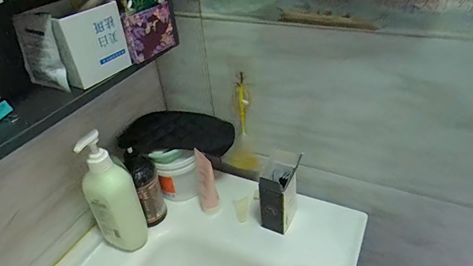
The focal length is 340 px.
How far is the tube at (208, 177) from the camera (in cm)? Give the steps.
Edge pixels: (203, 153), (210, 214)
Actual span ≈ 12.6 cm
Apparent span = √((210 − 203)² + (214 − 153)²) = 61 px
Distance = focal length × actual span / apparent span = 340 × 12.6 / 61 = 70.2 cm
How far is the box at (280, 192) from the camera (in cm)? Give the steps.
Edge pixels: (283, 150), (273, 231)
Actual span ≈ 15.9 cm
Apparent span = √((283 − 273)² + (231 − 150)²) = 82 px
Distance = focal length × actual span / apparent span = 340 × 15.9 / 82 = 65.9 cm
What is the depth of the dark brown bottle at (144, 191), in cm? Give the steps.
Edge pixels: (129, 147), (159, 223)
Actual span ≈ 16.2 cm
Apparent span = √((159 − 129)² + (223 − 147)²) = 82 px
Distance = focal length × actual span / apparent span = 340 × 16.2 / 82 = 67.2 cm
